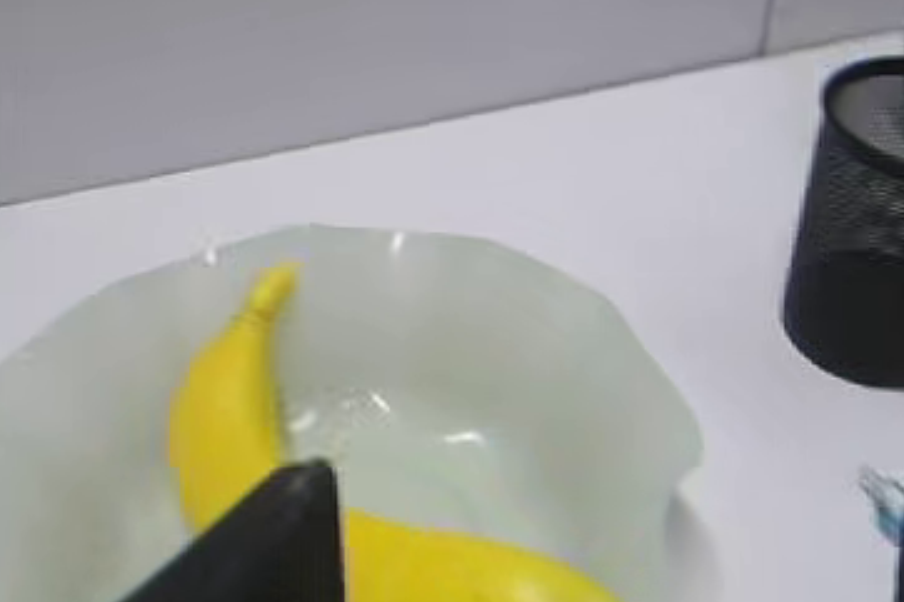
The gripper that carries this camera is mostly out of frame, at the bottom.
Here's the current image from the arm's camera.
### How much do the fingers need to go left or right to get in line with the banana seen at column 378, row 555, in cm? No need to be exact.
Left 6 cm

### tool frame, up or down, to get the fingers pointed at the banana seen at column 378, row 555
Down

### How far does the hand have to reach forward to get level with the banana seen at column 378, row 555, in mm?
178 mm

